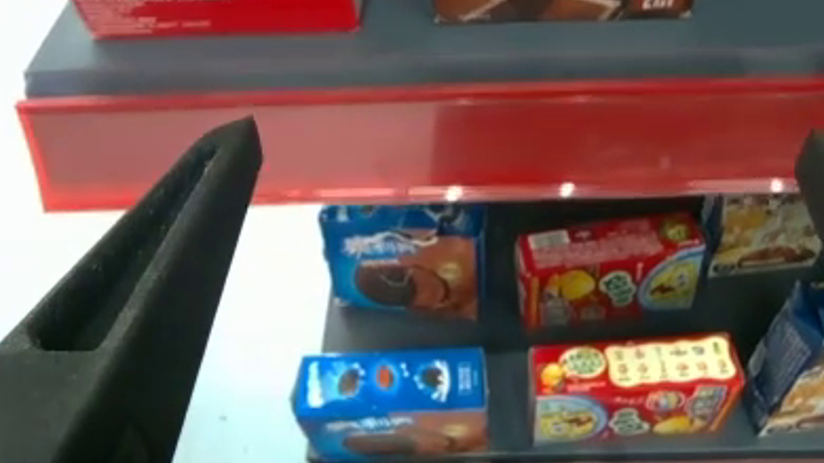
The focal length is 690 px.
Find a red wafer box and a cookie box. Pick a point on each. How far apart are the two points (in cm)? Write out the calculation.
Red wafer box: at (622, 390), depth ≈ 48.2 cm
Cookie box: at (391, 404), depth ≈ 47.7 cm
Difference across the image ≈ 16.1 cm
Depth difference = 48.2 - 47.7 = 0.5 cm
Distance = √(difference across the image² + depth difference²) = √(16.1² + 0.5²) = 16.1 cm
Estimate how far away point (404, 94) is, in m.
0.230
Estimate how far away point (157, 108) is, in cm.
23.2
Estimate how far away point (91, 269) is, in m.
0.089
